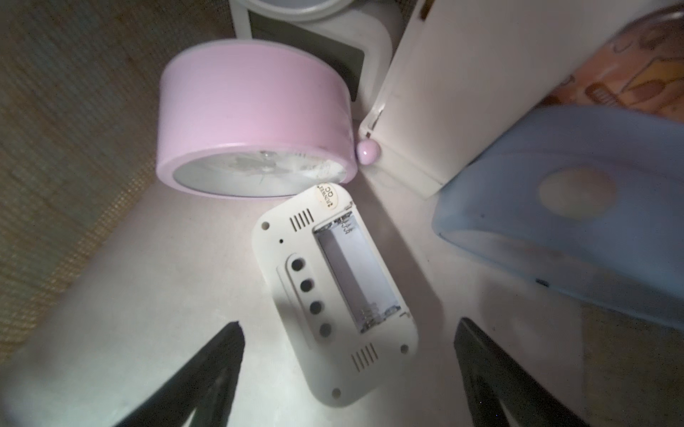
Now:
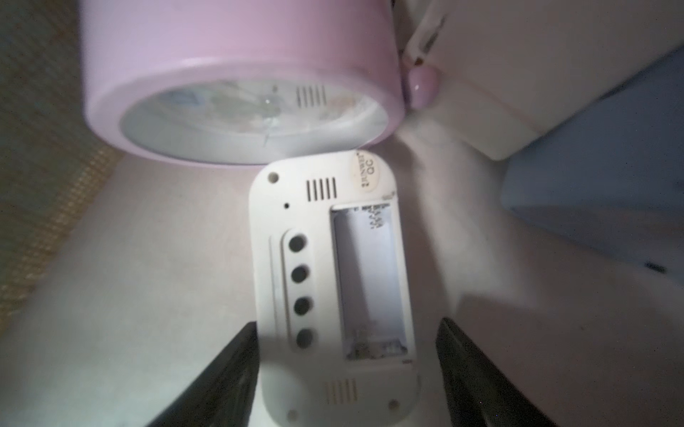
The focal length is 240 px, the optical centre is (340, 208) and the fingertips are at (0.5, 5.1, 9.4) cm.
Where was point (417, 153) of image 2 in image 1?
[374, 193]
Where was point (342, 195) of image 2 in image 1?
[317, 218]
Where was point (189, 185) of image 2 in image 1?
[197, 210]
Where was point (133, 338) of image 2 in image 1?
[140, 332]
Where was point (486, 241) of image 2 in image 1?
[430, 261]
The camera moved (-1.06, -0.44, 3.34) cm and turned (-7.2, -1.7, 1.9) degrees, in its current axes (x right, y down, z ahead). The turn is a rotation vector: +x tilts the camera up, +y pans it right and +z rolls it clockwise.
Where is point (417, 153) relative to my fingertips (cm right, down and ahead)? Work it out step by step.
Same point in image 1: (374, 193)
Lens distortion: small
With the camera's turn undone = (374, 193) rotated by (7.2, 1.7, -1.9) degrees = (381, 161)
Disparity in x = 381 − 417 = -36 px
Pixels from centre = 381 − 340 = 41 px
Depth = (focal length × move right − pixels from centre × move ahead) ÷ disparity = (240 × (-1.06) − 41 × 3.34) ÷ (-36) = (-254.4 − 136.94) ÷ (-36) = -391.34 ÷ (-36) = 10.9 cm
Right of the camera ≈ 3.5 cm
Down from the camera ≈ -2.3 cm
From the fingertips = (right, down, depth) − fingertips = (3.5, -2.3, 10.9) − (0.5, 5.1, 9.4) = (3.0, -7.4, 1.5) cm
Between the fingers? no
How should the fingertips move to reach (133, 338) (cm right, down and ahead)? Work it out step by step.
Same point in image 1: (140, 332)
Lens distortion: small
With the camera's turn undone = (140, 332) rotated by (7.2, 1.7, -1.9) degrees = (166, 299)
Disparity in y = 299 − 338 = -39 px
Pixels from centre = 299 − 208 = 91 px
Depth = (focal length × move down − pixels from centre × move ahead) ÷ disparity = (240 × (-0.44) − 91 × 3.34) ÷ (-39) = (-105.6 − 303.94) ÷ (-39) = -409.54 ÷ (-39) = 10.5 cm
Right of the camera ≈ -9.1 cm
Down from the camera ≈ 5.3 cm
From the fingertips = (right, down, depth) − fingertips = (-9.1, 5.3, 10.5) − (0.5, 5.1, 9.4) = (-9.6, 0.2, 1.1) cm
Between the fingers? no
